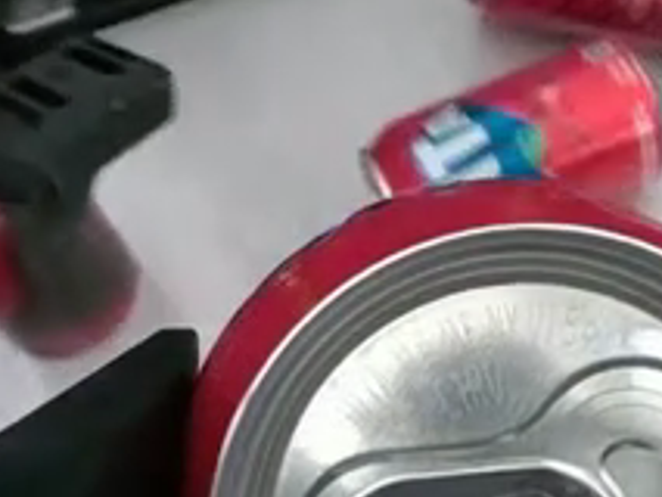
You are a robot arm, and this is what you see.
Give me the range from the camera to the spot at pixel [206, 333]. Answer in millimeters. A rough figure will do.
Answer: Maybe 441mm.
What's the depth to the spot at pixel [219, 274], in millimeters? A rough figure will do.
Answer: Somewhere near 457mm.
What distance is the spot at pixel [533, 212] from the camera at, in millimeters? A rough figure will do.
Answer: Roughly 85mm.
